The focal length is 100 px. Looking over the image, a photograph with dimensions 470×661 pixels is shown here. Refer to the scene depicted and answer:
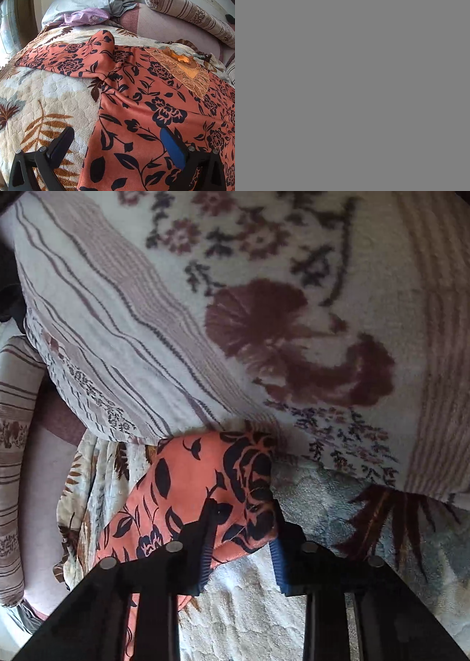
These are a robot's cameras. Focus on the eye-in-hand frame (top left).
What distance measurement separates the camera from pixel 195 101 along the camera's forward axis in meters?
0.189

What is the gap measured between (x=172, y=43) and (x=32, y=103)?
64.3cm

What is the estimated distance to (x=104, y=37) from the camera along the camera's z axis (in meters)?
0.232

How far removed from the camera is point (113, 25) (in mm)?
432

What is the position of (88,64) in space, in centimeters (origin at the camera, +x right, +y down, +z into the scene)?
(-6.2, -6.6, 20.2)

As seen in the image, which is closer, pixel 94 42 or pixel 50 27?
pixel 94 42

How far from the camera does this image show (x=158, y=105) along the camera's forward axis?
0.508 ft

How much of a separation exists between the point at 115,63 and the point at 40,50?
1.070 feet

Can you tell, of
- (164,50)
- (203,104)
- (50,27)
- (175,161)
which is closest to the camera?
(175,161)

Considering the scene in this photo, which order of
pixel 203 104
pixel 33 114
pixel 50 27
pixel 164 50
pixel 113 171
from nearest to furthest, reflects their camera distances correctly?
pixel 113 171, pixel 33 114, pixel 203 104, pixel 164 50, pixel 50 27

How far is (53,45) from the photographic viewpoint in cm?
29.1

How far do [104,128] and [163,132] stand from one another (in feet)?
0.244

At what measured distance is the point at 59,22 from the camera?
1.292 feet

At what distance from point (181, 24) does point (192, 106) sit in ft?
1.663

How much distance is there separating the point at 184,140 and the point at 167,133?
77mm

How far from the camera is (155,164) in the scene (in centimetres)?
10.3

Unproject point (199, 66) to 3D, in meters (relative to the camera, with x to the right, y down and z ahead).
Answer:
(0.343, -0.124, 0.306)

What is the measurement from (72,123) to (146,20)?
56.1cm

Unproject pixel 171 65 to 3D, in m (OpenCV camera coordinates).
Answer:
(0.164, -0.093, 0.266)

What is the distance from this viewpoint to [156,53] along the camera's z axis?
11.69 inches

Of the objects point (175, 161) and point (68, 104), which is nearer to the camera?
point (175, 161)

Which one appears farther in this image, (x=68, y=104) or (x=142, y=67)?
(x=142, y=67)

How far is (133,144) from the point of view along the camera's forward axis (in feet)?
0.391
